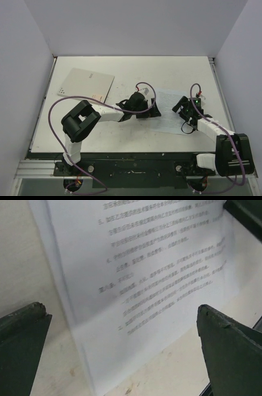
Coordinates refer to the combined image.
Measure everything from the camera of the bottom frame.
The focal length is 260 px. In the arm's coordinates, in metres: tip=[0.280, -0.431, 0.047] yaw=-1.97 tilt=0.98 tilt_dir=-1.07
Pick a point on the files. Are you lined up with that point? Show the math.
Files: pixel (146, 223)
Where the gripper would land if it went straight down: (90, 298)
Offset right in the image ≈ 0.049 m
Offset up in the image ≈ 0.051 m
Image right, in the arm's axes = (cos(yaw), sin(yaw)) = (cos(-1.97), sin(-1.97)) = (-0.389, -0.921)
Image up, in the arm's axes = (-sin(yaw), cos(yaw)) = (0.921, -0.389)
Move = offset right · image right + offset up · image up = 0.049 · (-0.389, -0.921) + 0.051 · (0.921, -0.389) = (0.028, -0.065) m
Target = tip + move = (0.280, -0.431) + (0.028, -0.065) = (0.308, -0.496) m
Length of the move = √(0.028² + (-0.065)²) = 0.071 m
Lined up (within 0.02 m)? 0.071 ≥ 0.02, so no
